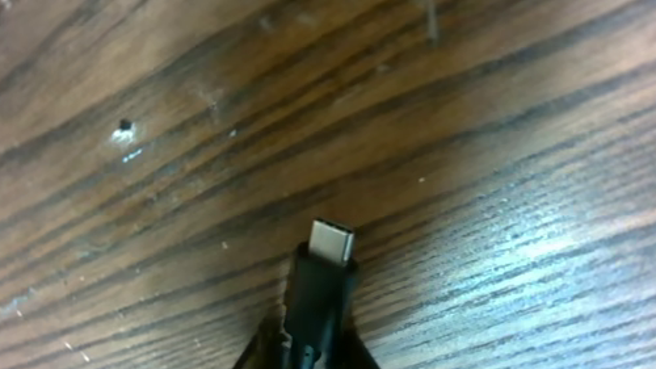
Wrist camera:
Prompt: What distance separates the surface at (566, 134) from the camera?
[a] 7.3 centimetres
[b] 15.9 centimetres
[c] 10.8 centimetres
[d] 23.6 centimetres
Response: a

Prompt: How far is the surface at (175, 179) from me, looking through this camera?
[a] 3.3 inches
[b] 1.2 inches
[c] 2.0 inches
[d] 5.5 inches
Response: a

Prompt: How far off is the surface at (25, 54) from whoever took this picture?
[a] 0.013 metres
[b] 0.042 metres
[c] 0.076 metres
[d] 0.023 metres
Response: c

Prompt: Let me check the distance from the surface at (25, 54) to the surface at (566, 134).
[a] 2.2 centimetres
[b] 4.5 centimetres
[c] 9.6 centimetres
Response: c

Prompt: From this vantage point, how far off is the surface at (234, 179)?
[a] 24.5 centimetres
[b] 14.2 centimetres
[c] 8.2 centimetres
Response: c

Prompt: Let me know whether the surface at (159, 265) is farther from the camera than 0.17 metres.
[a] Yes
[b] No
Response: b

